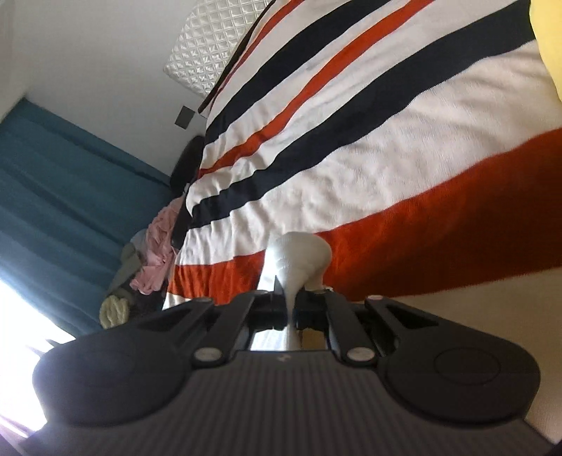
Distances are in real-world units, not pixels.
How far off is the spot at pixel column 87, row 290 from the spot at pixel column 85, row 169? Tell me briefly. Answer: My estimate is 0.92 metres.
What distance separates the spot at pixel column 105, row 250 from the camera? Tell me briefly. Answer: Depth: 1.51 metres.
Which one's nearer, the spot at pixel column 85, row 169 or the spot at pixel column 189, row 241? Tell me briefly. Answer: The spot at pixel column 189, row 241 is closer.
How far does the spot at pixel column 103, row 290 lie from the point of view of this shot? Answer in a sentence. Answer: The camera is 1.40 metres from the spot at pixel column 103, row 290.
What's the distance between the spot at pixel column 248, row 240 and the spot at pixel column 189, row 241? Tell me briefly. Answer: Roughly 0.34 metres in a straight line.
